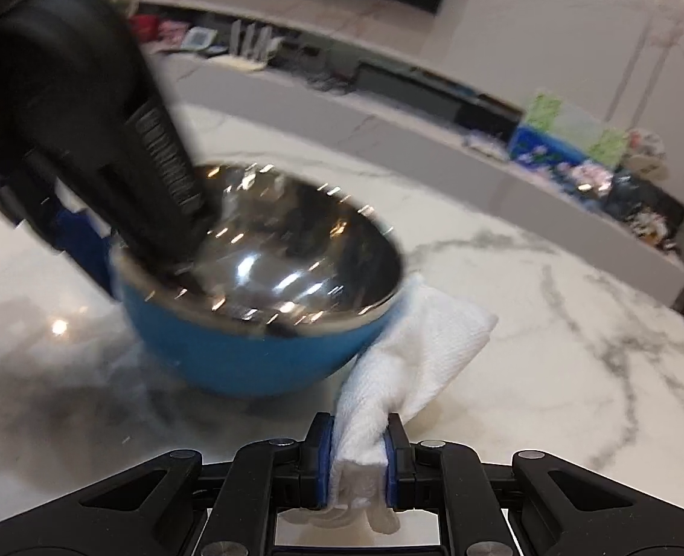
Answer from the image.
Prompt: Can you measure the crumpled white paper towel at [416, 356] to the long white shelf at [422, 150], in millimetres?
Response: About 1333 mm

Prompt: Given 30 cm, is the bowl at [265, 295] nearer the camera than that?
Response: Yes

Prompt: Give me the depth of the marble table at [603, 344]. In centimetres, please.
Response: About 35.8 cm

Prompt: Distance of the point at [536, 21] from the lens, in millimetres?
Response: About 1293 mm

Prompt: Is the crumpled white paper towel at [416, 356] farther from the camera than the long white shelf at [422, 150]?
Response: No

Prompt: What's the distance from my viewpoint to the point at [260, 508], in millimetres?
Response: About 65 mm

